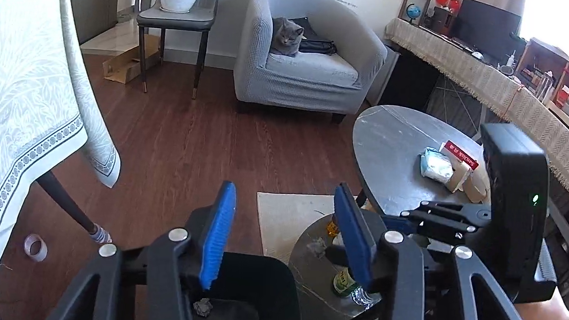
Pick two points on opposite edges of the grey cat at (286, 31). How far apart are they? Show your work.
Physical span ≈ 16.2 cm
Endpoints: (282, 55), (289, 19)
Span in pixels = √((289 − 282)² + (55 − 19)²) = 37 px
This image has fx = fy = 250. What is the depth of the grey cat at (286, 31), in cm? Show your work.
Distance from the camera = focal length × physical span ÷ span in pixels = 250 × 16.2 ÷ 37 = 109.5 cm
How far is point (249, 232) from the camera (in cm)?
74.4
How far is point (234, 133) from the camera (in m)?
1.148
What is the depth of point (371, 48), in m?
1.161
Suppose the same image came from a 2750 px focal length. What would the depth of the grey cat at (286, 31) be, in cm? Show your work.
Distance from the camera = focal length × physical span ÷ span in pixels = 2750 × 16.2 ÷ 37 = 1204.1 cm
